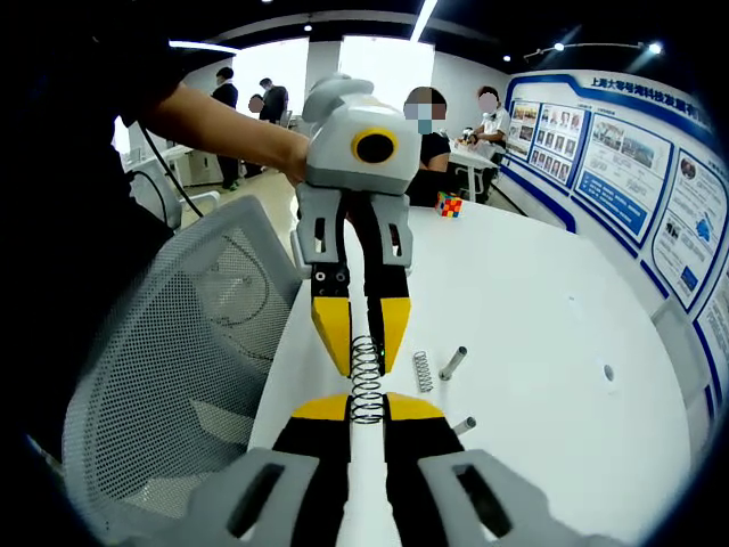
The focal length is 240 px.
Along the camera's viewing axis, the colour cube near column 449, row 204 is 0.620 m out.
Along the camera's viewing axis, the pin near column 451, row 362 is 0.251 m out.
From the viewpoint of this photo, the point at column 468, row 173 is 1.938 m away.
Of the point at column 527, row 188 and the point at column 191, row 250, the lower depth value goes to the point at column 191, row 250.
